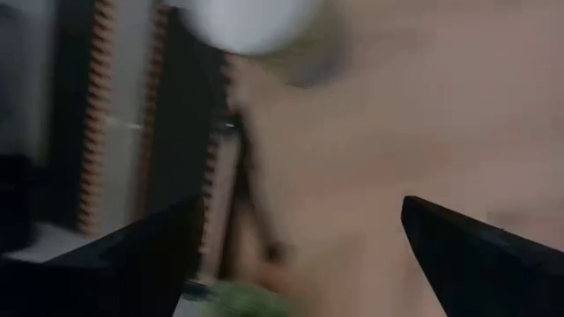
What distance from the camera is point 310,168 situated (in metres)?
0.222

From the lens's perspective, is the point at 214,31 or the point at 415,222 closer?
the point at 415,222

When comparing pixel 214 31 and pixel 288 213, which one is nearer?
pixel 214 31

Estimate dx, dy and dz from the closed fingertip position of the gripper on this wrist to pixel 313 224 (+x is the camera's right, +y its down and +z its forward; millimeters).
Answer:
(13, 30, 115)

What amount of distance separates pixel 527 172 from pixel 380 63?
0.377 ft

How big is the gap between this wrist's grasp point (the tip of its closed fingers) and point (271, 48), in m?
0.077

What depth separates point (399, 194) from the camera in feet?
0.659

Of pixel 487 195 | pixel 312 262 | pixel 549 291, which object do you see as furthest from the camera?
pixel 312 262

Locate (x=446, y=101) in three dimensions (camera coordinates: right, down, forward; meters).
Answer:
(0.107, -0.039, 0.187)

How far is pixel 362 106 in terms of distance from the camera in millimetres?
205

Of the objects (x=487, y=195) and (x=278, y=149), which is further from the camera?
(x=278, y=149)

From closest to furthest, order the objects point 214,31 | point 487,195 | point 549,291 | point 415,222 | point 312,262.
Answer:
point 549,291 < point 415,222 < point 214,31 < point 487,195 < point 312,262

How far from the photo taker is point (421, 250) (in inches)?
3.75

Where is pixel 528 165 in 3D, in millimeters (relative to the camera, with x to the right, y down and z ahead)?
(151, 2, 174)

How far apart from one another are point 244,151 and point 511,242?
0.195 m

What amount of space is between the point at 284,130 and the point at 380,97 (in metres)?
0.075

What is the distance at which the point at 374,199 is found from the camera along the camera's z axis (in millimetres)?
207

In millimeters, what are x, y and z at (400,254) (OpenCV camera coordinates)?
(84, 67, 205)

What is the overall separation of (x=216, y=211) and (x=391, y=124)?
162 mm

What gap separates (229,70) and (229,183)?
96 millimetres

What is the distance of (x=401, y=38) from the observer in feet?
0.634

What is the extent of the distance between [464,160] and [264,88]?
152 millimetres

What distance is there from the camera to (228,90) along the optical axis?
0.240 m

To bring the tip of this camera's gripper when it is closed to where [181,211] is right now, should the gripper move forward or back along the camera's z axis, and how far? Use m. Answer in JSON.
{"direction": "back", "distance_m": 0.024}

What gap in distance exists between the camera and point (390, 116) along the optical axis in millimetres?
199

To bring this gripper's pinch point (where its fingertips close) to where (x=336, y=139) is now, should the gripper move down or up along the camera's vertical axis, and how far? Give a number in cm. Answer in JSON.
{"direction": "up", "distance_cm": 3.5}

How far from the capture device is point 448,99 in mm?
186
